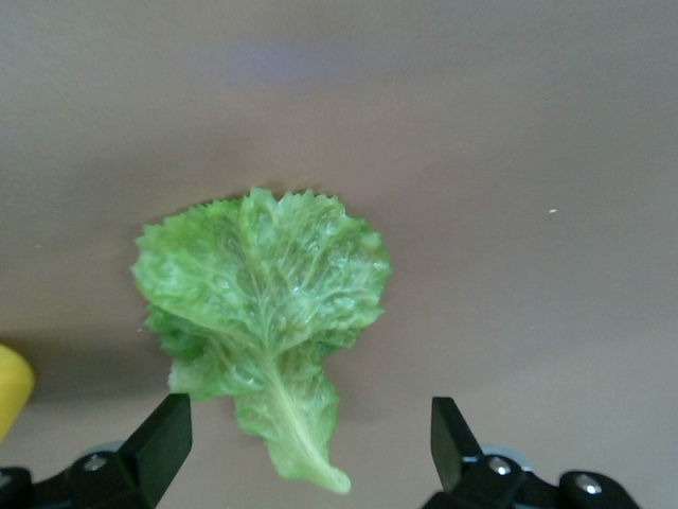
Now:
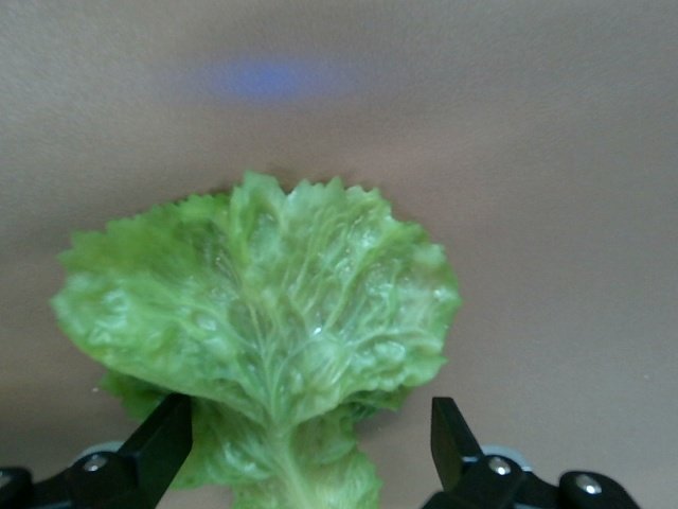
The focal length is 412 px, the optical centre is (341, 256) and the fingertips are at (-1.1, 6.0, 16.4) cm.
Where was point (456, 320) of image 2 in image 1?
[388, 283]
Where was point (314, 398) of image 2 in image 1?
[293, 333]
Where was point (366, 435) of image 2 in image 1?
[329, 366]
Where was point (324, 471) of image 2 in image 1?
[300, 386]
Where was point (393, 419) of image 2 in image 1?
[347, 354]
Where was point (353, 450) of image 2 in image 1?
[319, 373]
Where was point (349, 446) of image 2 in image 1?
[317, 370]
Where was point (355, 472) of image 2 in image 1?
[321, 389]
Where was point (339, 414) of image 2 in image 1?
[310, 349]
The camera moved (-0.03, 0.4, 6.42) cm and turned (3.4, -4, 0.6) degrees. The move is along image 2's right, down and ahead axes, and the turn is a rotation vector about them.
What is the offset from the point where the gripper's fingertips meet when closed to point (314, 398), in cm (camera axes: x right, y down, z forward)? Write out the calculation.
Same point in image 1: (293, 333)
Lens distortion: small
Corrected for the turn = (293, 333) rotated by (-3.4, 4, -0.6) degrees = (322, 358)
Parallax in y = 358 - 398 = -40 px
Pixels from centre = 358 - 256 = 102 px
Depth = (focal length * move down - pixels from centre * move ahead) / parallax = (412 * 0.4 - 102 * 6.42) / (-40) = (164.8 - 654.84) / (-40) = -490.04 / (-40) = 12.3 cm
Right of the camera = (x - centre x) * depth / focal length = (314 - 341) * 12.3 / 412 = -0.8 cm
Down from the camera = (y - centre y) * depth / focal length = (398 - 256) * 12.3 / 412 = 4.2 cm
Offset = (right, down, depth) - fingertips = (-0.8, 4.2, 12.3) - (-1.1, 6.0, 16.4) = (0.3, -1.8, -4.1) cm
Between the fingers? no
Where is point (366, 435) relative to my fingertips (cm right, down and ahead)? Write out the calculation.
Same point in image 1: (329, 366)
Lens distortion: small
Corrected for the turn = (329, 366) rotated by (-3.4, 4, -0.6) degrees = (359, 393)
Parallax in y = 393 - 435 = -42 px
Pixels from centre = 393 - 256 = 137 px
Depth = (focal length * move down - pixels from centre * move ahead) / parallax = (412 * 0.4 - 137 * 6.42) / (-42) = (164.8 - 879.54) / (-42) = -714.74 / (-42) = 17.0 cm
Right of the camera = (x - centre x) * depth / focal length = (366 - 341) * 17.0 / 412 = 1.0 cm
Down from the camera = (y - centre y) * depth / focal length = (435 - 256) * 17.0 / 412 = 7.4 cm
Offset = (right, down, depth) - fingertips = (1.0, 7.4, 17.0) - (-1.1, 6.0, 16.4) = (2.1, 1.4, 0.6) cm
Between the fingers? maybe
